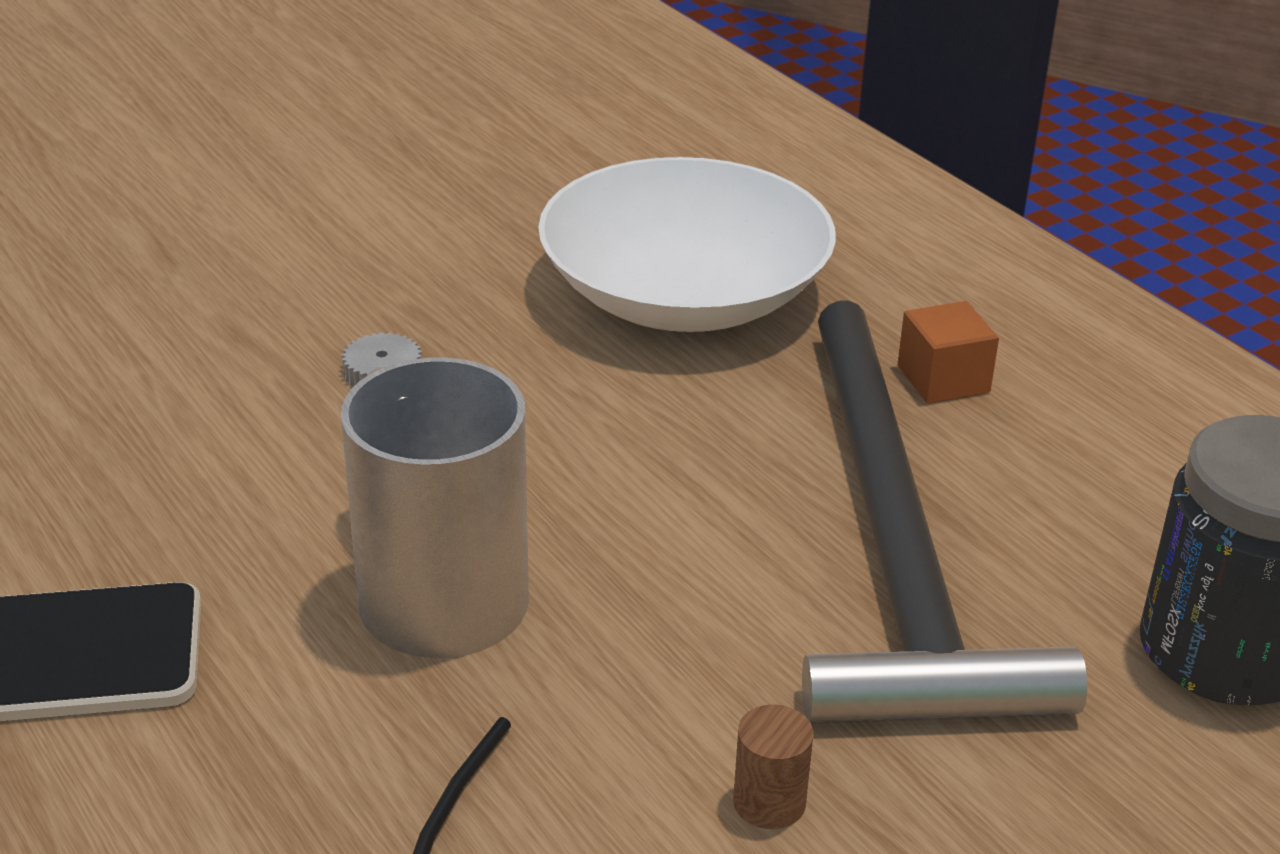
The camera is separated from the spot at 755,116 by 1.178 m.
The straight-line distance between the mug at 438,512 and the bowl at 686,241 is 0.357 m.
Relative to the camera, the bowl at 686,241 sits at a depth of 1.039 m.
